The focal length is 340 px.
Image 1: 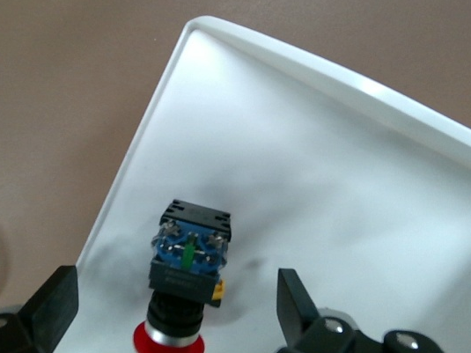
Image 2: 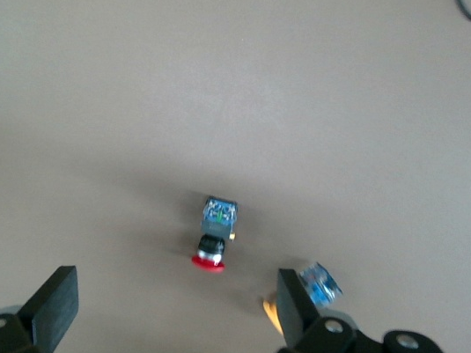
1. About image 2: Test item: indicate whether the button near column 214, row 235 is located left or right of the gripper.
right
